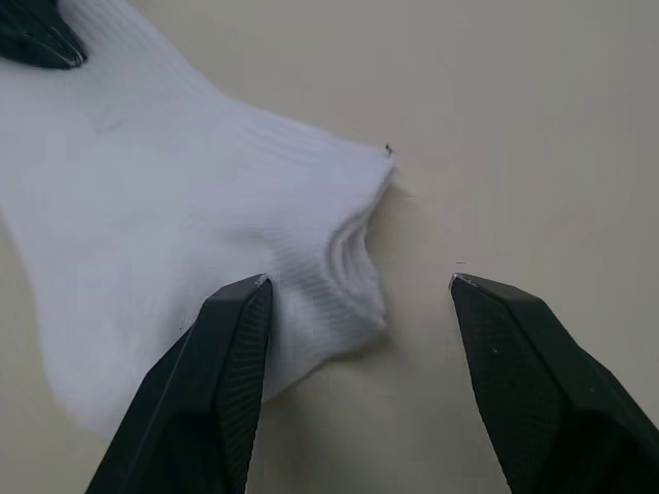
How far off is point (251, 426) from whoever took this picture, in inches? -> Depth: 2.9 in.
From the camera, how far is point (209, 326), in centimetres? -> Roughly 6.8 cm from the viewpoint.
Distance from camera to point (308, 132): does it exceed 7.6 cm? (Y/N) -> Y
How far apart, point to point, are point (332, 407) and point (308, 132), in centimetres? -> My estimate is 7.7 cm.
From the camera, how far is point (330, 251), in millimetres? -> 91 mm or so.
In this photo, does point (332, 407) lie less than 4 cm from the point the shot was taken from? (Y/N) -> N
